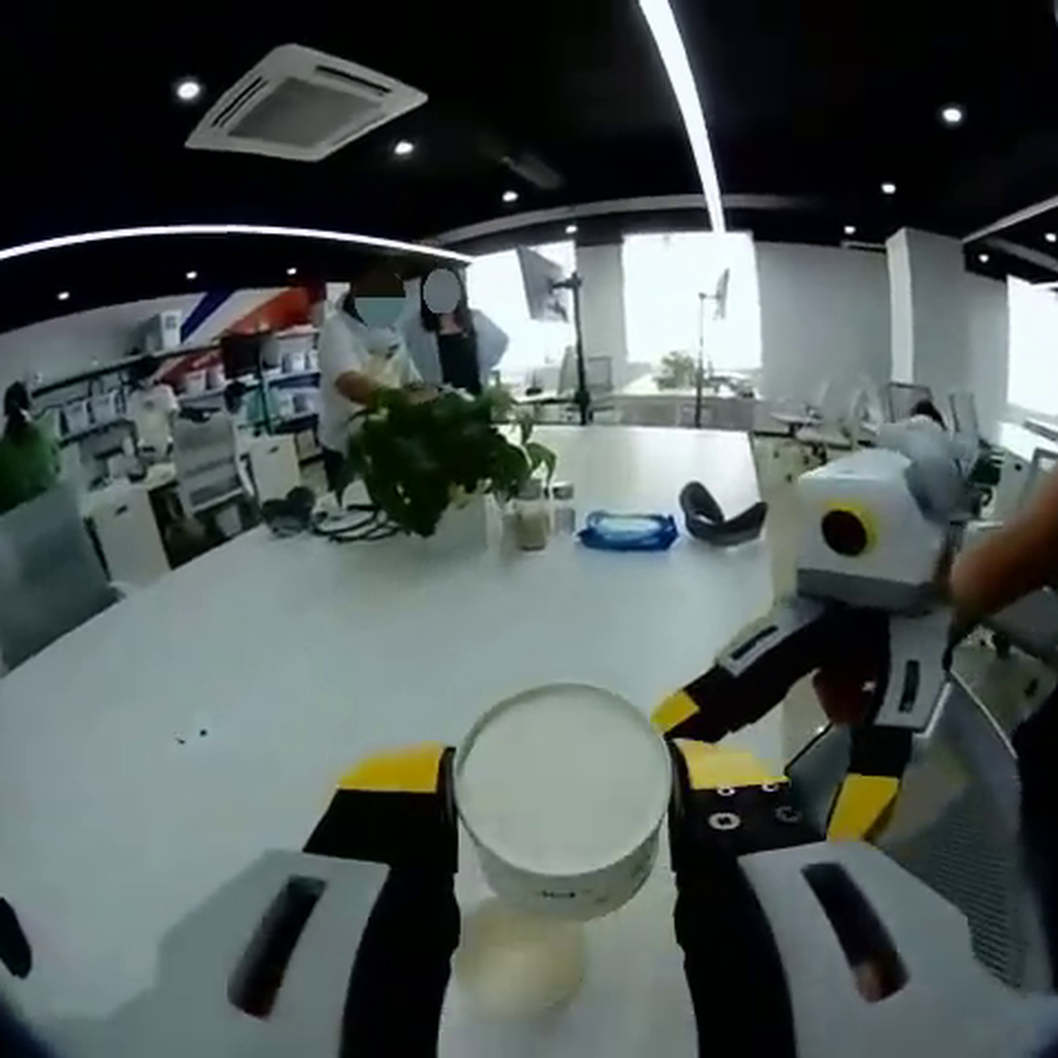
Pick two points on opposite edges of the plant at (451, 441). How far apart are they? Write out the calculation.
Actual span ~ 30.9 cm
Edge pixels: (364, 481), (521, 411)
Span in the image = sqrt((521 - 364)**2 + (481 - 411)**2) = 172 px
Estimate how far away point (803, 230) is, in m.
4.102
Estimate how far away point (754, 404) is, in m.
3.075
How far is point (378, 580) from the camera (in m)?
0.762
